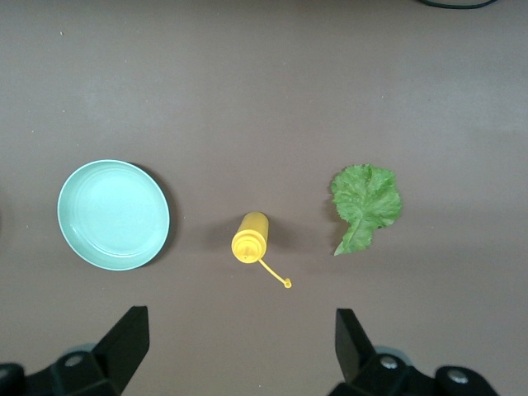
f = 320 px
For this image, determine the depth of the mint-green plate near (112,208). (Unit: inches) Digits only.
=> 22.5
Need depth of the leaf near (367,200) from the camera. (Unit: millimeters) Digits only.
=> 548
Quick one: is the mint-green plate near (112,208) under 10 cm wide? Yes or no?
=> No.
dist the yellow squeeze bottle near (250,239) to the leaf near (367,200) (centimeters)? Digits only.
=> 23.6
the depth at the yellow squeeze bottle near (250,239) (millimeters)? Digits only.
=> 426
